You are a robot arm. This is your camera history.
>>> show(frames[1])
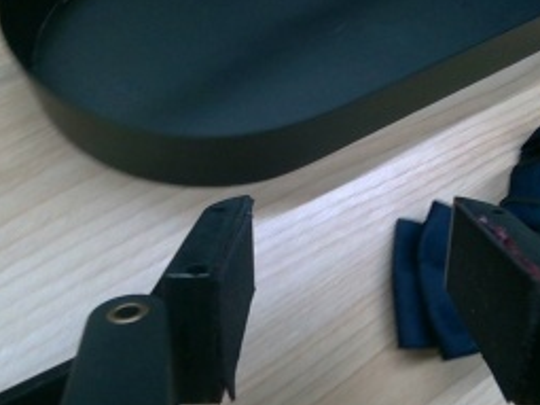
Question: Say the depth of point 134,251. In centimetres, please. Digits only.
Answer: 15.8

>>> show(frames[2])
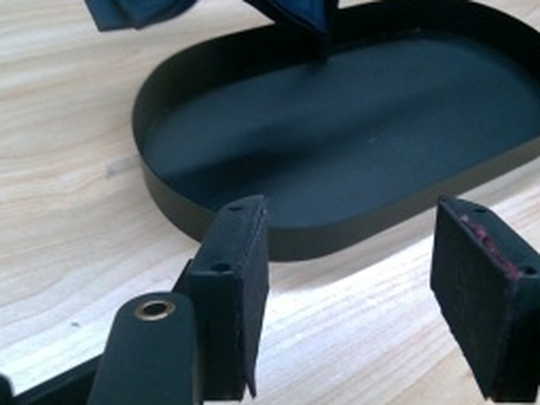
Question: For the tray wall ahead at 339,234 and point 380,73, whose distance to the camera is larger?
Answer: point 380,73

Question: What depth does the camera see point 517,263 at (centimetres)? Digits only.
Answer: 7.1

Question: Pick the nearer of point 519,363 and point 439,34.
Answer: point 519,363

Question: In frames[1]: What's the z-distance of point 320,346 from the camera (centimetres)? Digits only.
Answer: 14.3

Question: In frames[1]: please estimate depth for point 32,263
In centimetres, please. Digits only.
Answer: 15.5

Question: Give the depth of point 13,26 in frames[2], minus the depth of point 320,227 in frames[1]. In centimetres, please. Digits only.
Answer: 16.8

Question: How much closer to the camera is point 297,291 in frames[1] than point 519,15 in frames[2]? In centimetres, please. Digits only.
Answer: 25.0

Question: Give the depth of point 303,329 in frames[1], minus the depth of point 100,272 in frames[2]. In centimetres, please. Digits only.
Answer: -7.3

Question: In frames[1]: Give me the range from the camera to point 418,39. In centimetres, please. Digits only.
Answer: 21.8

